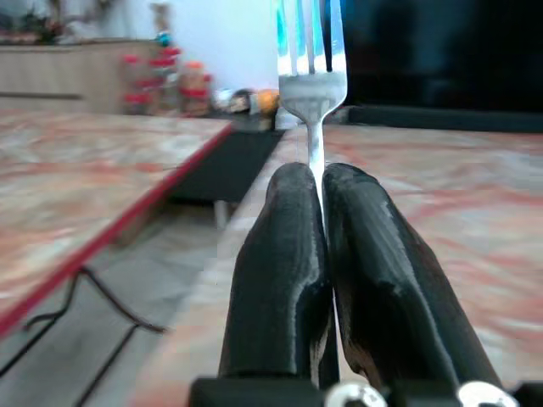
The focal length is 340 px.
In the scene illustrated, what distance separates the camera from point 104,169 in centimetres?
54.4

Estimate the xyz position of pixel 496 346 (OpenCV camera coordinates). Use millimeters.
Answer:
(159, 103, 238)

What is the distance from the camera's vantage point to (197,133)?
791mm

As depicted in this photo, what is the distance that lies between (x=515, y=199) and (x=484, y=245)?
0.466 feet

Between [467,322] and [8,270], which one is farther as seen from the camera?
[8,270]

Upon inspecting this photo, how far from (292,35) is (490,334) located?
252 mm

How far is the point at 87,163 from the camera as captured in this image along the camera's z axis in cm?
56.8

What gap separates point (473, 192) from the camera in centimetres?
45.8

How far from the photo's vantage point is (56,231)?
14.95 inches

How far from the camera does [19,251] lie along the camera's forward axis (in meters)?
0.345

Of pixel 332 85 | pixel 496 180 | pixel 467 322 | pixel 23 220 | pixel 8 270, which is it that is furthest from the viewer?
pixel 496 180

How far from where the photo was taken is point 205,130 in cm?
81.1

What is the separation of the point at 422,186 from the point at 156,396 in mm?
418

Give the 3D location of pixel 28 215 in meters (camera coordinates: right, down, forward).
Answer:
(-0.294, 0.019, 0.410)

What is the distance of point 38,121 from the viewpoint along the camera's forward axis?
0.895 meters

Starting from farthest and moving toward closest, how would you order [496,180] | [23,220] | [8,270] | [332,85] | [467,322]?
[496,180], [23,220], [8,270], [332,85], [467,322]

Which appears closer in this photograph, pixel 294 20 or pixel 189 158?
pixel 294 20

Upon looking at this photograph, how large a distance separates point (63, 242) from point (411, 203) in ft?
1.347

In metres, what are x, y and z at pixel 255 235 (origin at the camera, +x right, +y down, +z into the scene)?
(-0.003, 0.007, 0.070)

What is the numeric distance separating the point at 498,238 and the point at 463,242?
4.0cm

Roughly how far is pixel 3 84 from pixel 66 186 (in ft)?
3.619

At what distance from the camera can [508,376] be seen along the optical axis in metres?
0.217
